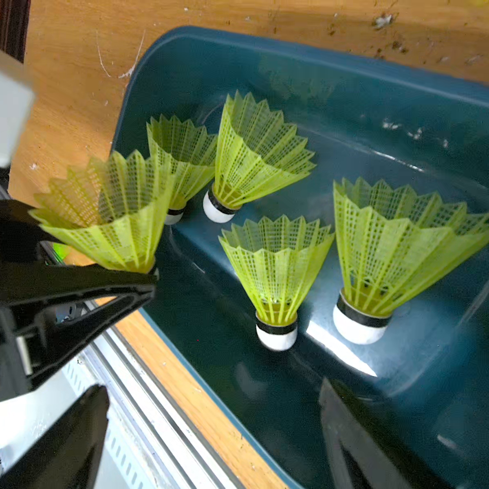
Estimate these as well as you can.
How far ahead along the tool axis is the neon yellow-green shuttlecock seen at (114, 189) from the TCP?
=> approx. 92 mm
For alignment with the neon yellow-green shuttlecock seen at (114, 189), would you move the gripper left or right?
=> left
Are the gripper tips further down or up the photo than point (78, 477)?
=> up
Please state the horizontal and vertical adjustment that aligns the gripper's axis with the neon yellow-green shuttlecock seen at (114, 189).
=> left 53 mm, up 43 mm
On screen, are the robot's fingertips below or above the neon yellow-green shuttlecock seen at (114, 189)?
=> below
